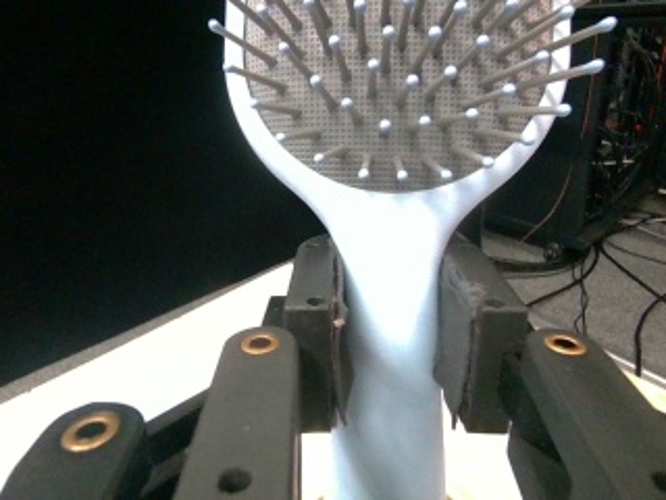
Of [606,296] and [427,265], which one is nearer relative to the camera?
[427,265]

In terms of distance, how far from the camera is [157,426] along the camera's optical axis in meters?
0.065

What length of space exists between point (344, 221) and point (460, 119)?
2.9cm

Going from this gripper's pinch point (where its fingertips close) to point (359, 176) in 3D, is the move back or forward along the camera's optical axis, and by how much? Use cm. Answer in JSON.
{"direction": "back", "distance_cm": 2.6}

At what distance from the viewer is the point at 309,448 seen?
0.919ft

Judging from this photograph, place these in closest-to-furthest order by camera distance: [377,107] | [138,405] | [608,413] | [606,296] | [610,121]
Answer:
[608,413] < [377,107] < [138,405] < [606,296] < [610,121]

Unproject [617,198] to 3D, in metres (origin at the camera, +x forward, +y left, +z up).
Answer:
(1.433, -0.917, 0.164)

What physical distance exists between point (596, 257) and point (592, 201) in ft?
0.606

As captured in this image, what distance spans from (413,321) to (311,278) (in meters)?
0.024

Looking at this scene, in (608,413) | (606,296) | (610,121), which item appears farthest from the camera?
(610,121)

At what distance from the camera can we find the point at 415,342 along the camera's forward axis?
0.093m

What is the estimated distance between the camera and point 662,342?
1107 mm

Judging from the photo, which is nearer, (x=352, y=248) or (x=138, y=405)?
(x=352, y=248)

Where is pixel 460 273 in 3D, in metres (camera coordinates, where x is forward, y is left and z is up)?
(0.086, -0.024, -0.005)

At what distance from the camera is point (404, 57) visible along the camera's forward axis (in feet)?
0.265

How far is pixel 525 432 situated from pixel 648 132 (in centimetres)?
180.6

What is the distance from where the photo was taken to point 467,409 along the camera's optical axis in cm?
8.0

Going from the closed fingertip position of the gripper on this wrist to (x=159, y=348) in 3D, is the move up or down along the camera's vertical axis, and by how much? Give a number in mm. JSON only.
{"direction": "down", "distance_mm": 77}

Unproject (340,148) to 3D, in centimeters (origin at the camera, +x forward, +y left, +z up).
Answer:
(8.5, -0.1, 1.9)

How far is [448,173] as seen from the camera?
8.3 centimetres

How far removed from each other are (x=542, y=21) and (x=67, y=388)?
0.396 metres

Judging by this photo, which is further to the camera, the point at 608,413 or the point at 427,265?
the point at 427,265

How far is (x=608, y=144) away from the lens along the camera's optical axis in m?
1.448

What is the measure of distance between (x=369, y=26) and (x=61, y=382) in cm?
38.7

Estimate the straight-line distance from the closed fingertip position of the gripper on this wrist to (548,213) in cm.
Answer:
140.3

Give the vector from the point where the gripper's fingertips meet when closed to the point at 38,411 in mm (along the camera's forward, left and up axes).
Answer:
(224, 228, -113)

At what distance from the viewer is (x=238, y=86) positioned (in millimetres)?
86
